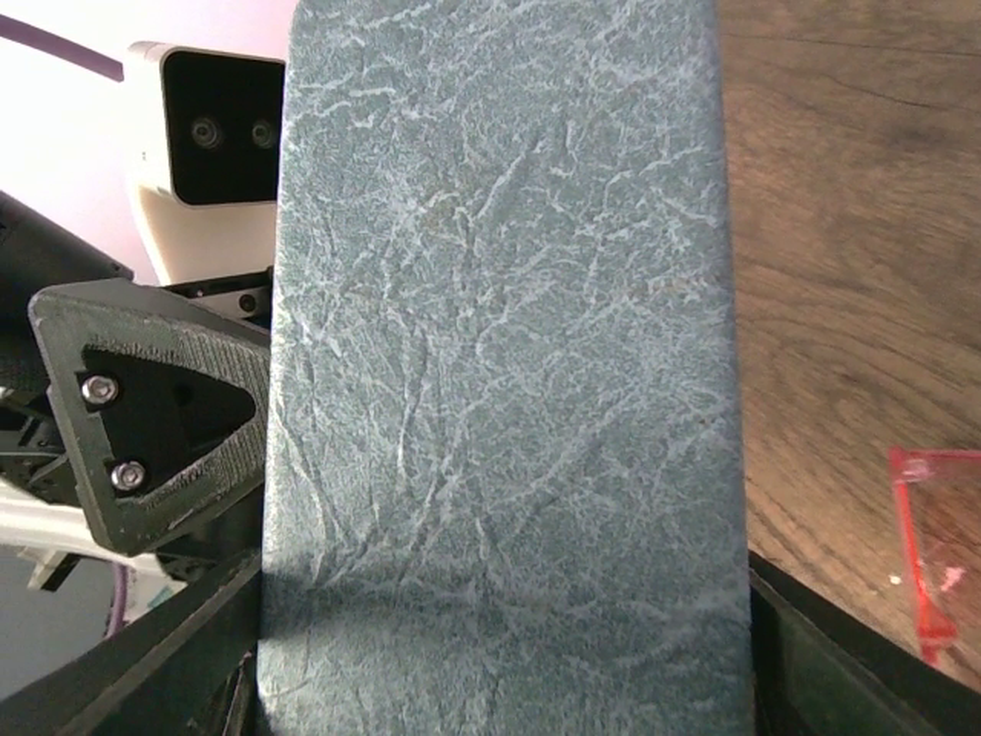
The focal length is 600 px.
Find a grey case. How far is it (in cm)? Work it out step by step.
Pixel: (506, 543)
Opposite edges: (273, 368), (734, 368)
Apparent span = 734 - 273 = 461 px
Actual span ≈ 6.3 cm
Distance from the camera = focal length × actual span / apparent span = 600 × 6.3 / 461 = 8.2 cm
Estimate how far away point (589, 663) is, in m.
0.07
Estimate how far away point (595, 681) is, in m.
0.07
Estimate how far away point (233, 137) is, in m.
0.17
